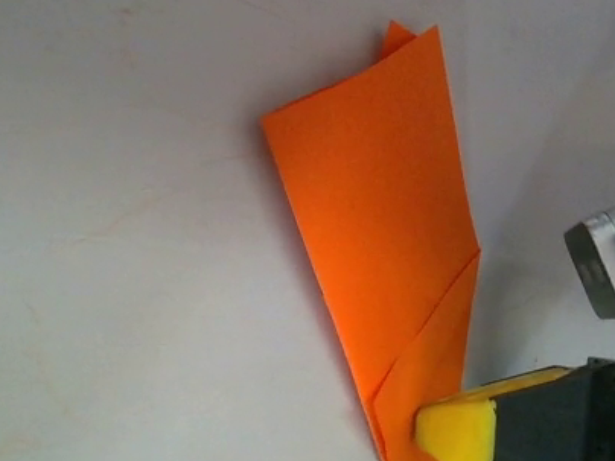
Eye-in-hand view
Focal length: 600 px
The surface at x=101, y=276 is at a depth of 156 mm.
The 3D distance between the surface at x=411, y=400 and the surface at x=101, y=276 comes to 136 mm.
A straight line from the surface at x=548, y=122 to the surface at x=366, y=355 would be 169 mm long.
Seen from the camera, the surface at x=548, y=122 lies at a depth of 305 mm.
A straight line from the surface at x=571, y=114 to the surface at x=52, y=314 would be 281 mm long.
